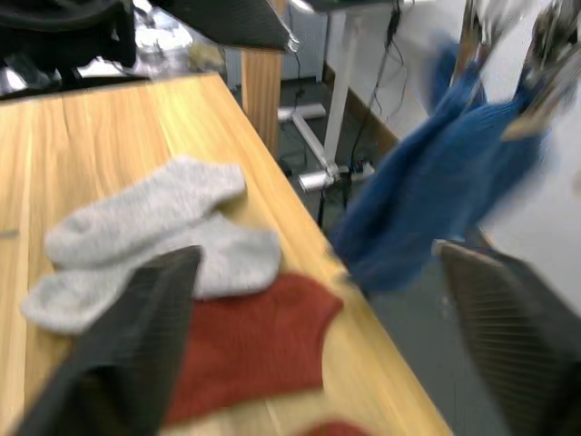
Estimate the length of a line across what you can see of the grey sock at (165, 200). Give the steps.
Physical size ~ 17.9 cm
Opposite edges: (52, 261), (231, 165)
Size in the image = sqrt((231 - 52)**2 + (261 - 165)**2) = 203 px
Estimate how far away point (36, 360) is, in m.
0.235
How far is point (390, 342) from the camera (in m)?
0.275
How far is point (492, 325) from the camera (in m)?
0.077
